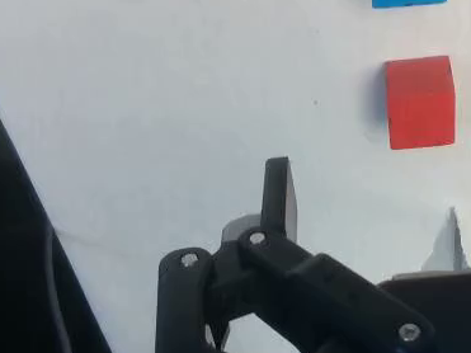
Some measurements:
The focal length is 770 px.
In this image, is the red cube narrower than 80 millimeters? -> Yep.
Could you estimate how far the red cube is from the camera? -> 566 millimeters.
